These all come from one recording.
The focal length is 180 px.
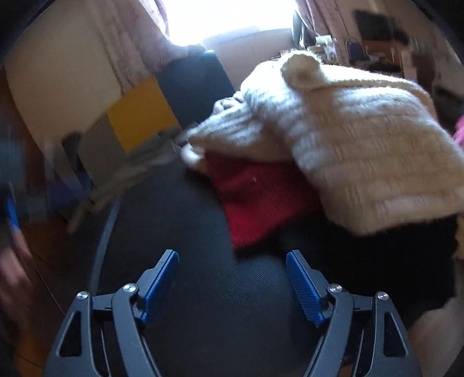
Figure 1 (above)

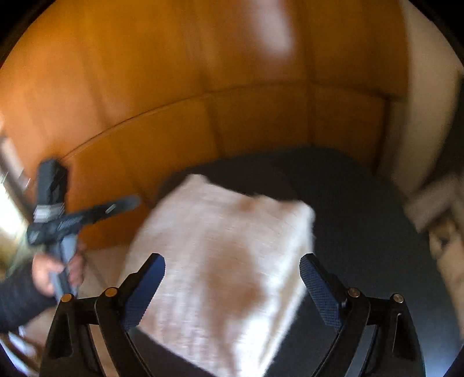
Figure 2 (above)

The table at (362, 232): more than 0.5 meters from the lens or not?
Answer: no
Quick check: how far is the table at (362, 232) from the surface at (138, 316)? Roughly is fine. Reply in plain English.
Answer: Straight-line distance, the table at (362, 232) to the surface at (138, 316): 0.38 meters.
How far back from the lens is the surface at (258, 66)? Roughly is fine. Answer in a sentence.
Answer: In camera coordinates, the surface at (258, 66) has a depth of 0.47 meters.
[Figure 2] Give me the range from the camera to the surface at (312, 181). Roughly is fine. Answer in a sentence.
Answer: The camera sees the surface at (312, 181) at a depth of 0.43 meters.
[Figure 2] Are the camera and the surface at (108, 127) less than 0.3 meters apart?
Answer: no
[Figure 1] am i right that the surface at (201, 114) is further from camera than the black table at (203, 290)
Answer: yes
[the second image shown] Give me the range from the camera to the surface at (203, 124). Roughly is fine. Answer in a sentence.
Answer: The surface at (203, 124) has a depth from the camera of 0.60 meters.
